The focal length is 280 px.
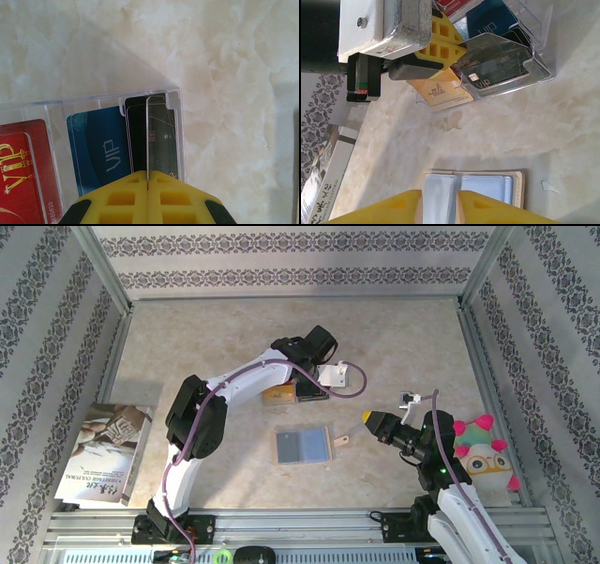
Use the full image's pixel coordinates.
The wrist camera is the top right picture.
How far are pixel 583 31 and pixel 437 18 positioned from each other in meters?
0.128

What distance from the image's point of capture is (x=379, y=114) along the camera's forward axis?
0.584 metres

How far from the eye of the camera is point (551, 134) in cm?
23.7

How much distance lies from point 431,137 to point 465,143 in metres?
0.076

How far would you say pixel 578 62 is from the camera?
9.42 inches

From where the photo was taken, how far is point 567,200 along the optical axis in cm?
20.8

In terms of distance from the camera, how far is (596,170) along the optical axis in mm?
198

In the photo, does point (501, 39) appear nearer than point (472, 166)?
Yes

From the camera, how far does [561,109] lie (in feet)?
0.778

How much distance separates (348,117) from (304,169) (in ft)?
0.607

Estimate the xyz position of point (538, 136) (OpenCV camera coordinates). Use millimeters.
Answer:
(76, 21, 247)

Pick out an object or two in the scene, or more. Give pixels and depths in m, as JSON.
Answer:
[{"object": "dark card", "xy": [495, 64], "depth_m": 0.271}]

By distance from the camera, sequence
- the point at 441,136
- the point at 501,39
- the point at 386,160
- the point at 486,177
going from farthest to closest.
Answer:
the point at 386,160 > the point at 441,136 > the point at 486,177 > the point at 501,39

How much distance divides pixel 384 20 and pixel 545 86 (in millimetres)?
173

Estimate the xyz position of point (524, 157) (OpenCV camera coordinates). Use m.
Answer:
(0.065, 0.040, 0.251)

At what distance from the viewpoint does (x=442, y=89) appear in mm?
354

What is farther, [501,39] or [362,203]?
[362,203]

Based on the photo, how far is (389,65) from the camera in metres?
0.226
